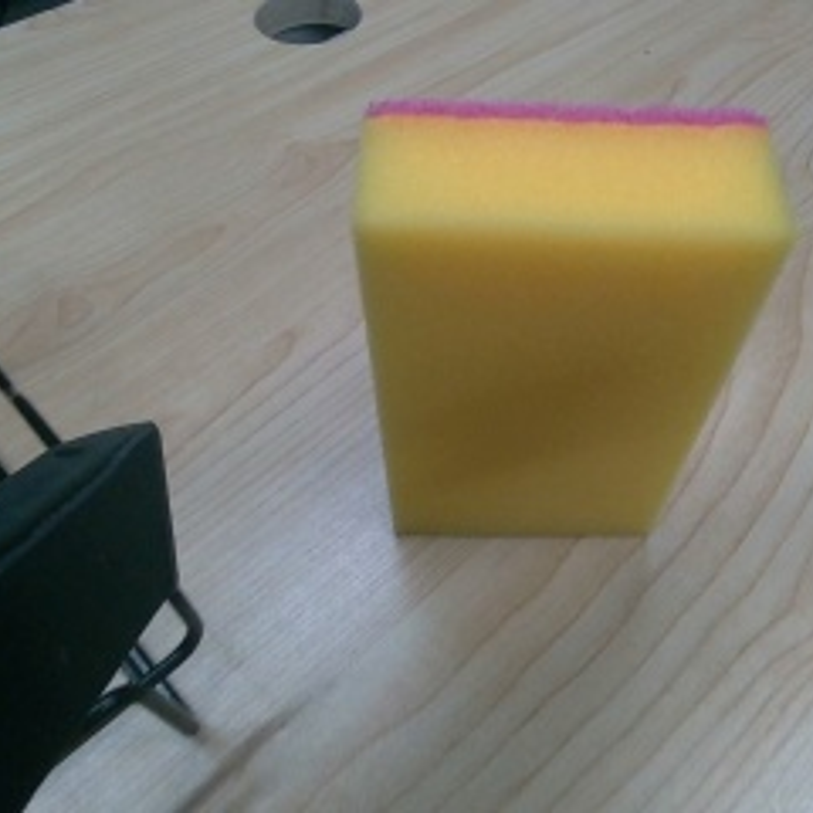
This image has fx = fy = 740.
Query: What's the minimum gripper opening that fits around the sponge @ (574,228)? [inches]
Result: 2.6 inches
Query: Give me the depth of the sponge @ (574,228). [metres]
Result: 0.112 metres
